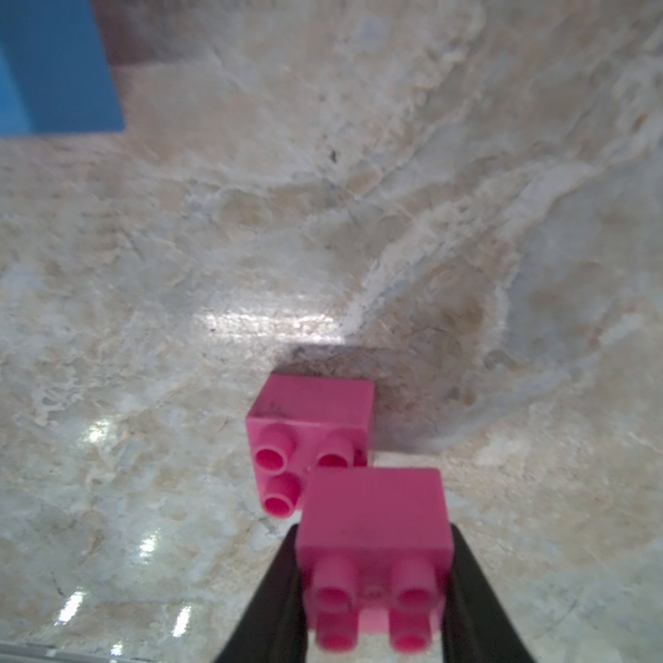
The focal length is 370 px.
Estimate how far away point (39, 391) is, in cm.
12.3
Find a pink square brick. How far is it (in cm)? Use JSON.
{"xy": [308, 417], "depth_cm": 9.4}
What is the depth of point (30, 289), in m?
0.106
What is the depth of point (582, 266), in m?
0.089
